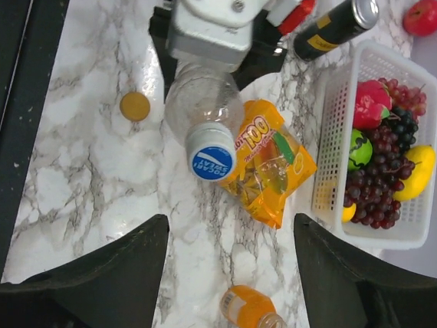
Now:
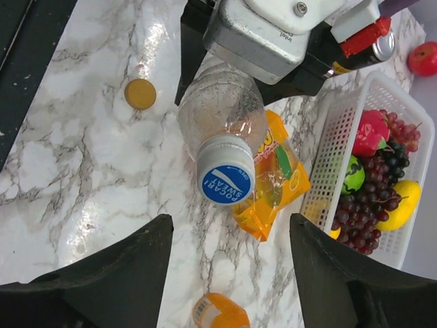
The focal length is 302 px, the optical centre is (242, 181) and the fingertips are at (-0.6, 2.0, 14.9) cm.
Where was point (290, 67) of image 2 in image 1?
[241, 55]
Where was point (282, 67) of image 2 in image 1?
[235, 57]
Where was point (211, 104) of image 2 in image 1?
[190, 98]
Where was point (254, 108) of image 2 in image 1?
[228, 94]
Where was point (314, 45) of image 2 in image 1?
[259, 32]
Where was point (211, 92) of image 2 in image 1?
[187, 88]
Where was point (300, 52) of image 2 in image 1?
[246, 41]
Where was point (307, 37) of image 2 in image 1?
[250, 27]
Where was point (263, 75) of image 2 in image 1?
[223, 66]
